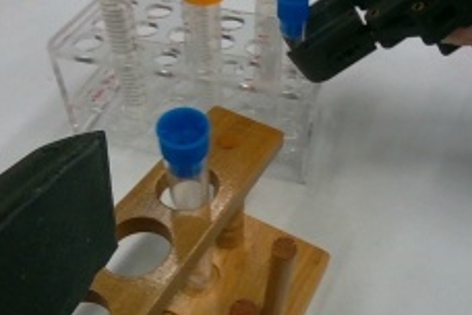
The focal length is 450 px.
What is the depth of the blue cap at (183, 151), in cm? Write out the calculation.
Physical span ≈ 2.1 cm
Endpoints: (183, 108), (183, 177)
Span in the image = 177 - 108 = 69 px
Distance from the camera = focal length × physical span / span in the image = 450 × 2.1 / 69 = 13.7 cm
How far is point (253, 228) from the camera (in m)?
0.239
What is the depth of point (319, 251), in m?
0.233
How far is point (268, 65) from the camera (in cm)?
25.8
